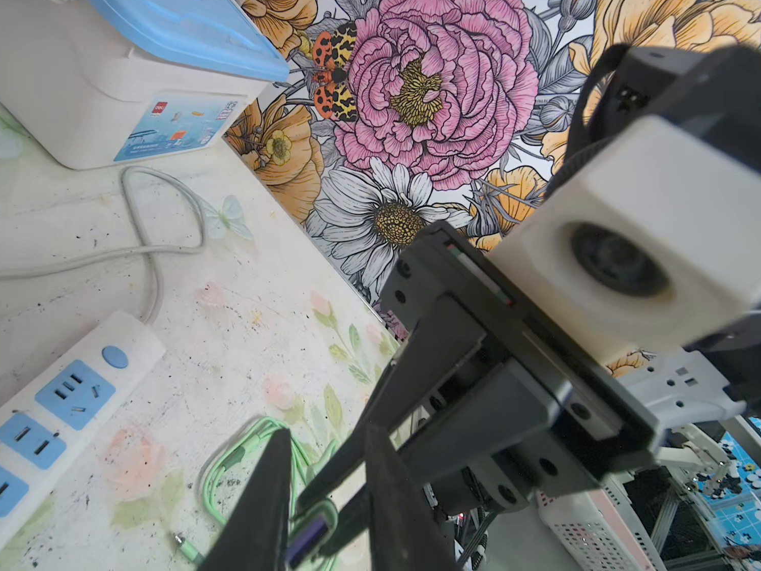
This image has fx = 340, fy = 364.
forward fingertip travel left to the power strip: 7.1 cm
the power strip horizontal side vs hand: left
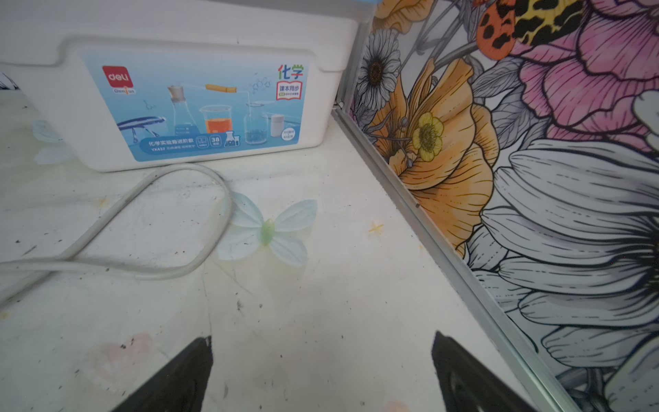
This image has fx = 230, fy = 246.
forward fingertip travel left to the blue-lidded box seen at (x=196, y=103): 18.0 cm
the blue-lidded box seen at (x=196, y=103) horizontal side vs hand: left
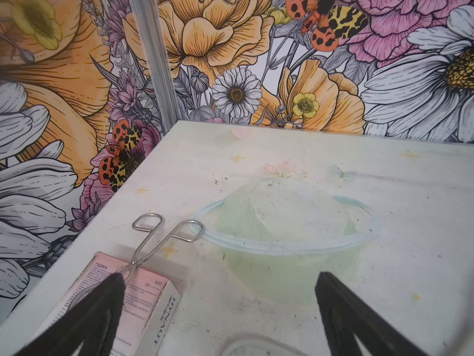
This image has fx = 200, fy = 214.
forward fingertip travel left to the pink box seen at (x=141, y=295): 6.5 cm
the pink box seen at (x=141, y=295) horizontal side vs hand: left
